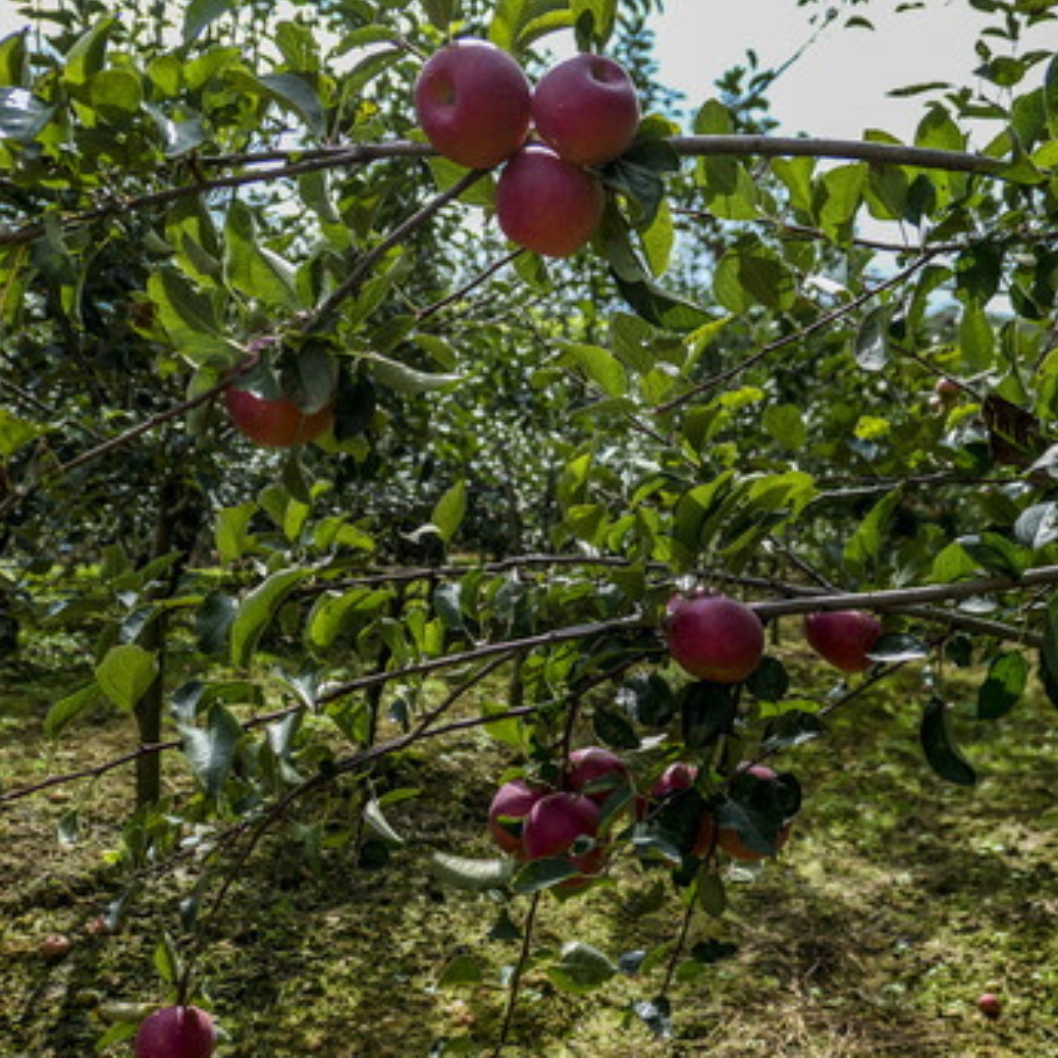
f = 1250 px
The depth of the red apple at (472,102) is 0.639 metres.
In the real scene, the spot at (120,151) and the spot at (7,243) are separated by 0.087 metres, point to point.
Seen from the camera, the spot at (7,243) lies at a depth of 0.667 metres.
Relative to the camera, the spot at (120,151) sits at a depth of 0.711 metres.
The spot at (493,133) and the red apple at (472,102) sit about 0.019 metres from each other.
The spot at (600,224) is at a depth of 0.678 metres.
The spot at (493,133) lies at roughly 0.649 metres from the camera.
